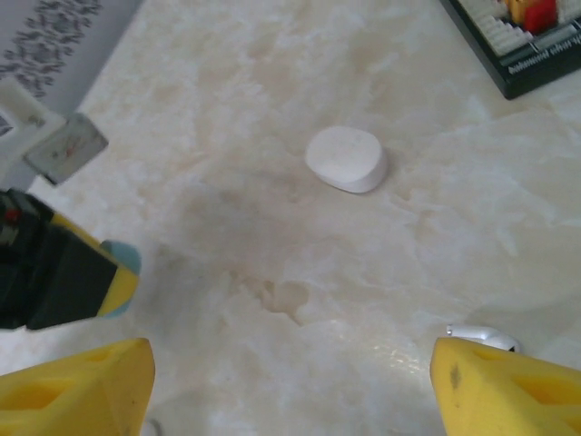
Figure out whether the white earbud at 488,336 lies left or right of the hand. The answer is right.
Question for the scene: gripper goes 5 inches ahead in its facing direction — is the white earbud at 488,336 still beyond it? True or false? false
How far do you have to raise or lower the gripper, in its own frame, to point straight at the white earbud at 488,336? It's 2.3 inches down.
